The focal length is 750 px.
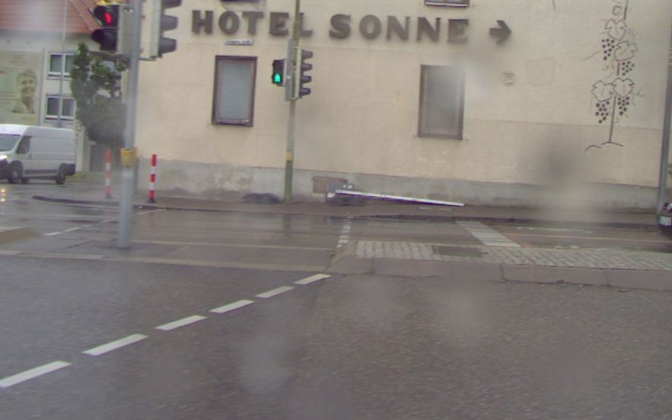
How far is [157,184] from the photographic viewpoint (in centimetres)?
1865

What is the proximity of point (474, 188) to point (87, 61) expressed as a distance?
3705 cm

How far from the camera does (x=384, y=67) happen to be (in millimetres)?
17953

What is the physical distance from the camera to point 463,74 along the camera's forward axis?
17807 millimetres

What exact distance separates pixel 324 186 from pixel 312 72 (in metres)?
2.68

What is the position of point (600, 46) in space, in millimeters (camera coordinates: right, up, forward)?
(6038, 3650, 17561)

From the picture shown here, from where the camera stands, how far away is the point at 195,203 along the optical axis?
1647 centimetres

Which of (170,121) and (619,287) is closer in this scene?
(619,287)

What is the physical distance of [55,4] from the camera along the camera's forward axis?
4666 centimetres

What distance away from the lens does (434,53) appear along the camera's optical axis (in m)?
17.8

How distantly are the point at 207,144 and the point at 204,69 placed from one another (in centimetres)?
182

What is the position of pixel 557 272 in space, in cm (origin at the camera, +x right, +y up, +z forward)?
(219, -58, 780)

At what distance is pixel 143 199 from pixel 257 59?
4.42m

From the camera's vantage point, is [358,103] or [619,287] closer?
[619,287]

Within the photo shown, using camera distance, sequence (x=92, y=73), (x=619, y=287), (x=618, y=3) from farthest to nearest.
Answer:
(x=92, y=73) > (x=618, y=3) > (x=619, y=287)

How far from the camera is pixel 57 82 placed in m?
48.0

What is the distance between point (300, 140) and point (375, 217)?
255 centimetres

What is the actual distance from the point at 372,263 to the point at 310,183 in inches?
413

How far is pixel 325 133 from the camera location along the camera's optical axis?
59.6 ft

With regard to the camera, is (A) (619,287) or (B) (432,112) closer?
(A) (619,287)

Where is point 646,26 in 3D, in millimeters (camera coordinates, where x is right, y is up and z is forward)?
(7024, 4031, 17404)

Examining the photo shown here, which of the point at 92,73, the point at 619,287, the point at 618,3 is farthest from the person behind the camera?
the point at 92,73

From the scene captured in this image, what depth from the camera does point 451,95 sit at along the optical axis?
59.0 ft
